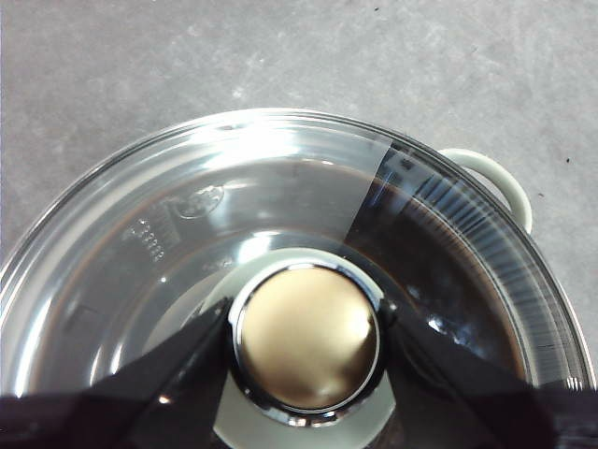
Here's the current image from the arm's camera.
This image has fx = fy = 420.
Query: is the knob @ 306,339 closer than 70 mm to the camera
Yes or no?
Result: No.
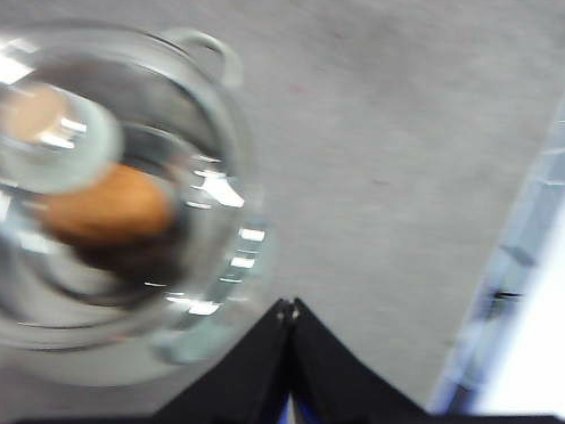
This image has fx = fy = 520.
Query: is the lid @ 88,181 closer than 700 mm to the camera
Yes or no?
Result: Yes.
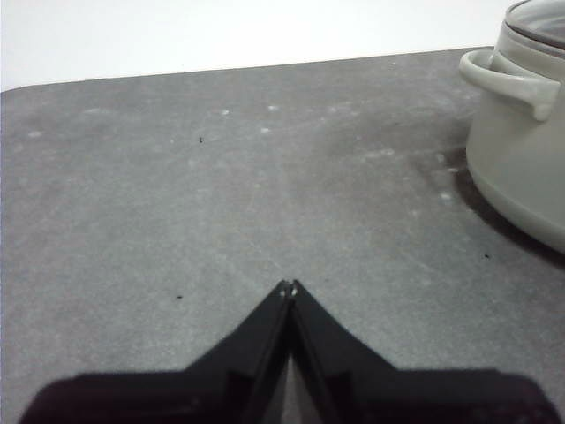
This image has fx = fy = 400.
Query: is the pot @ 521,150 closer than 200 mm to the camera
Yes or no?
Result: No.
